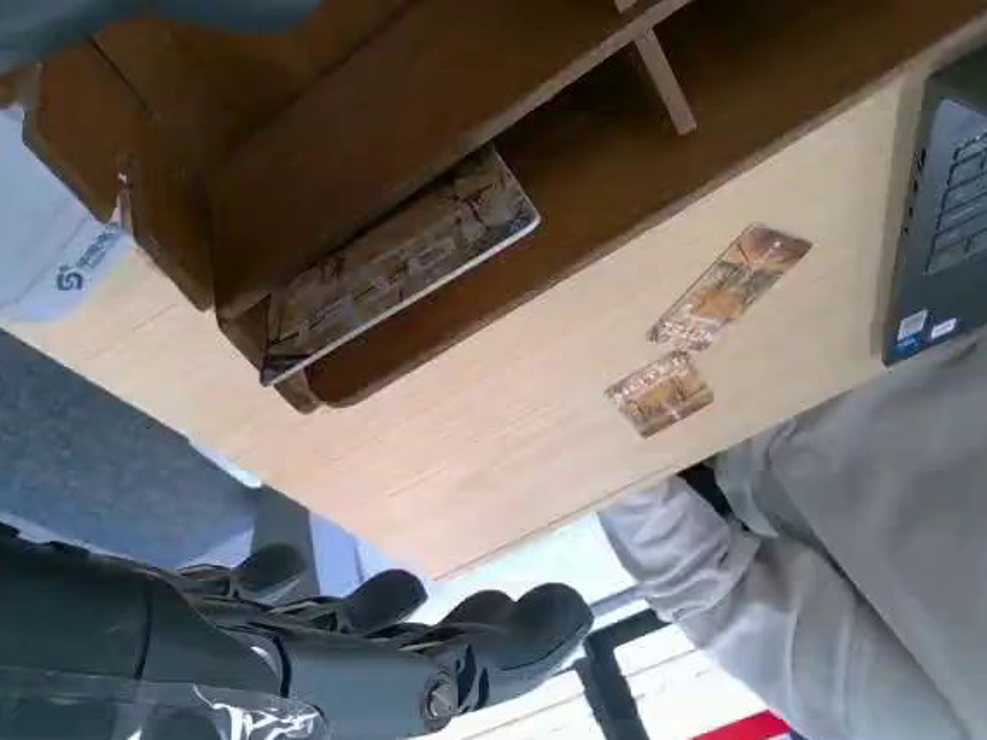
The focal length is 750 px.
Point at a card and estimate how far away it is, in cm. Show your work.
Position in the image: (766, 251)
Endpoints: (674, 343), (784, 233)
Size in pixels = √((784 - 674)² + (343 - 233)²) = 156 px
Actual size ≈ 8.4 cm
Depth = focal length · actual size / size in pixels = 750 · 8.4 / 156 = 40.4 cm
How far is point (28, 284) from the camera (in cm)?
25.8
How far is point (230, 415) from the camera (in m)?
0.40
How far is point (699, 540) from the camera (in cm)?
72.0
